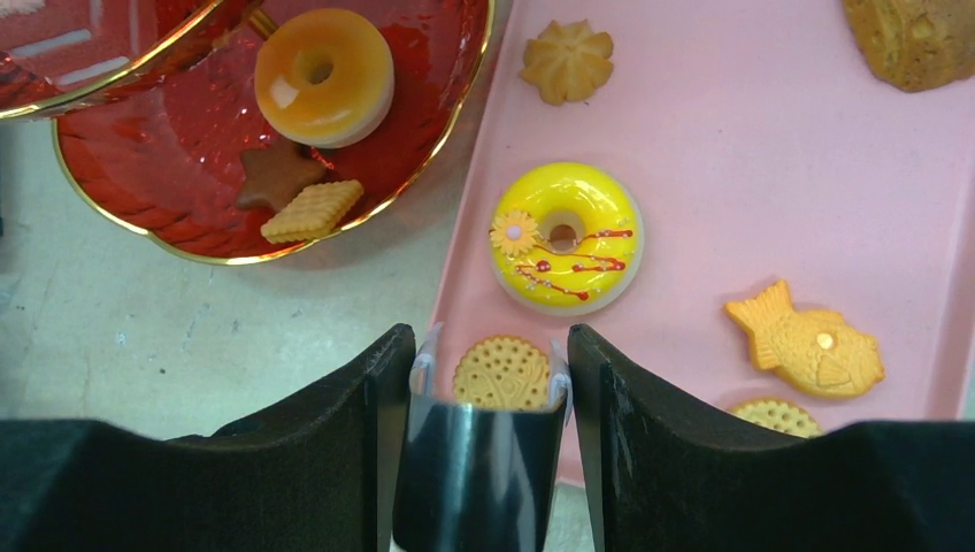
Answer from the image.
**Question:** Which direction of camera yaw, right or left, would bring the yellow donut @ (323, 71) closer to the middle of the image?
**Answer:** left

**Question:** Which has less clearance from the photo's top edge, the yellow donut or the brown pastry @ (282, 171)?
**Answer:** the yellow donut

**Question:** Counting everything to the gripper's right as seen by the camera, is the yellow donut one of the things counted?
**Answer:** no

